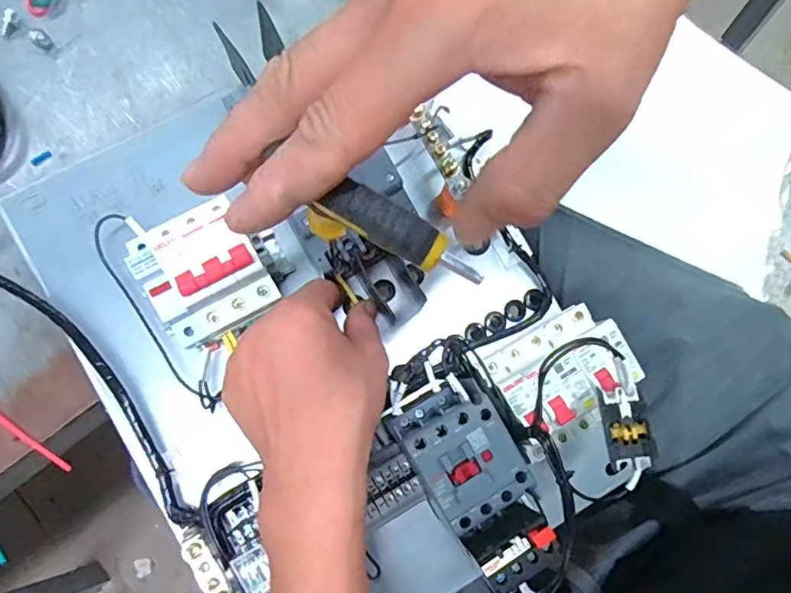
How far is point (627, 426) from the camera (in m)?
0.300
